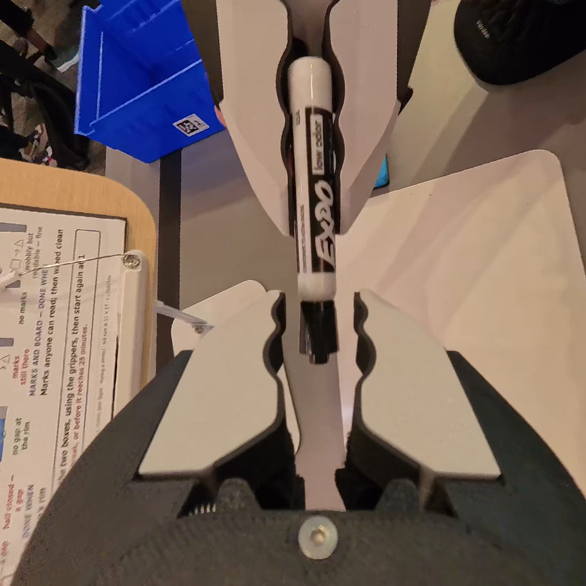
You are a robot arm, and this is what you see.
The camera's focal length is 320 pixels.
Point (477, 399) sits 7.1 cm from the camera.
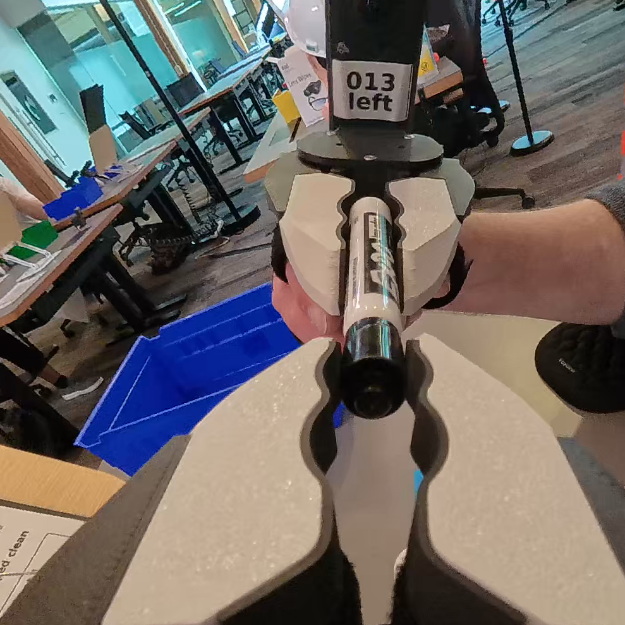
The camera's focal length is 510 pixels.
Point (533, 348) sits 50.2 cm from the camera.
